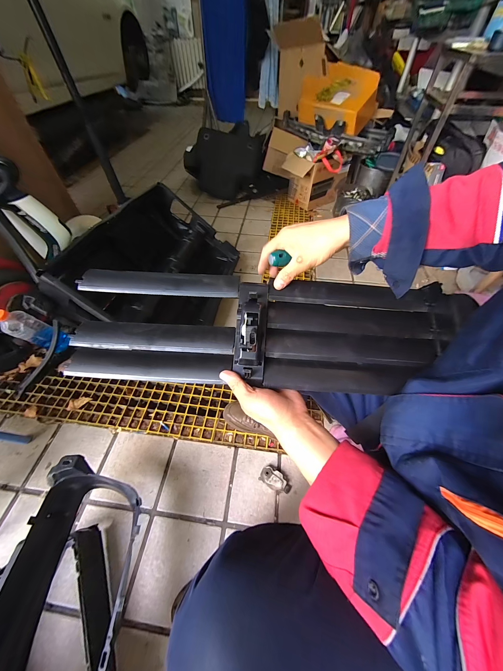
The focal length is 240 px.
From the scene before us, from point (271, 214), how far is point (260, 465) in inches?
68.91

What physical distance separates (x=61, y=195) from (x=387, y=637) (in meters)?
1.823

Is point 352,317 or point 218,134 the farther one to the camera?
point 218,134

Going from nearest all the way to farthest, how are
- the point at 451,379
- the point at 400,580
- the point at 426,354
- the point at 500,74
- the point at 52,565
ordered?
the point at 400,580 < the point at 451,379 < the point at 426,354 < the point at 52,565 < the point at 500,74

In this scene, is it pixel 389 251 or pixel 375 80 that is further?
pixel 375 80

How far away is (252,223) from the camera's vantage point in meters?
1.787

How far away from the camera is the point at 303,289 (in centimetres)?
41.9

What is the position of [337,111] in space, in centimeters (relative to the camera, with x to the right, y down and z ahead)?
(57.9, -151.4, 160.1)

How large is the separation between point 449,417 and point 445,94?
1.874 m

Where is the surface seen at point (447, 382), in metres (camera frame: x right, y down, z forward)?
(0.227, 0.055, 0.275)

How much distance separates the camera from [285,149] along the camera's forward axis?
1.905m

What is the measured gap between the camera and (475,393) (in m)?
0.255

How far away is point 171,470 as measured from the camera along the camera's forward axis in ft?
2.511

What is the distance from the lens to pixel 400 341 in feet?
1.310

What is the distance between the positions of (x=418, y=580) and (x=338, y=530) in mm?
70

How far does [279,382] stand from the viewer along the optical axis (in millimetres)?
384

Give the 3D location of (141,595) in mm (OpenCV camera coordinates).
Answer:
(-278, 655, 596)

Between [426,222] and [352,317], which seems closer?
[426,222]

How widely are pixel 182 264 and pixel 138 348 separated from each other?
30.80 inches

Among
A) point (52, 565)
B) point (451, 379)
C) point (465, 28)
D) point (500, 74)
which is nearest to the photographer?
point (451, 379)

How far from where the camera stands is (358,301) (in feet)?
1.370

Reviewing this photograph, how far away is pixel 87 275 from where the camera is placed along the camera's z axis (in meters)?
0.428

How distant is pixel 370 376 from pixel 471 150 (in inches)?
59.64
